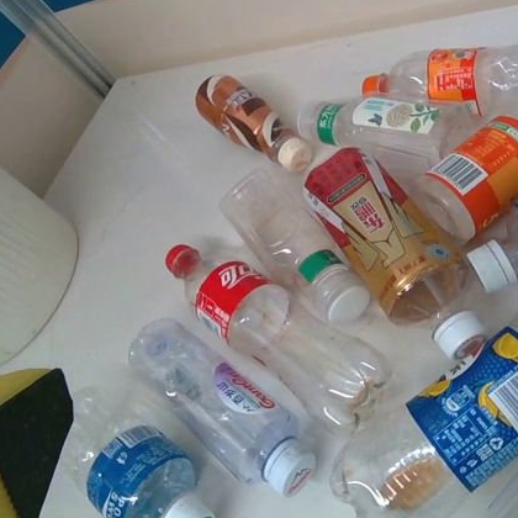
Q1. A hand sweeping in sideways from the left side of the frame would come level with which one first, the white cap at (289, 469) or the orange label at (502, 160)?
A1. the white cap

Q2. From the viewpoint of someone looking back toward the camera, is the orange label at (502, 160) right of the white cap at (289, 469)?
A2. no

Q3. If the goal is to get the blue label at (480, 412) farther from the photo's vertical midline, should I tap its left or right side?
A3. left

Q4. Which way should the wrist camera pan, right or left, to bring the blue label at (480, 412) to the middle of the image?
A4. right

